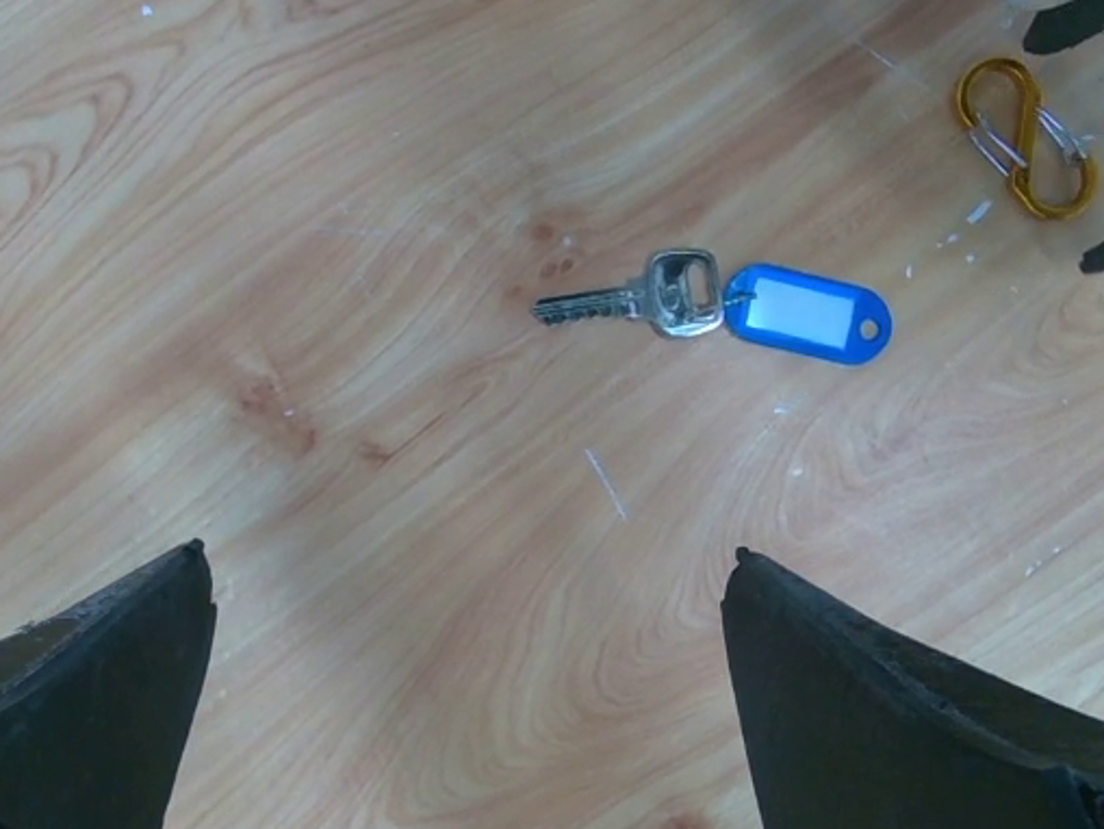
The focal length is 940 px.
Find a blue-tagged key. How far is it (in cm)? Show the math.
Pixel: (801, 313)
Opposite edges: (725, 294), (889, 335)
Apparent size = sqrt((889 - 725)^2 + (335 - 294)^2) = 169 px
Actual size: about 4.9 cm
Distance from the camera = focal length * actual size / apparent size = 940 * 4.9 / 169 = 27.3 cm
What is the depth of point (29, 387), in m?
0.27
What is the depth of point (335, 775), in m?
0.27
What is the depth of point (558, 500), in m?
0.27
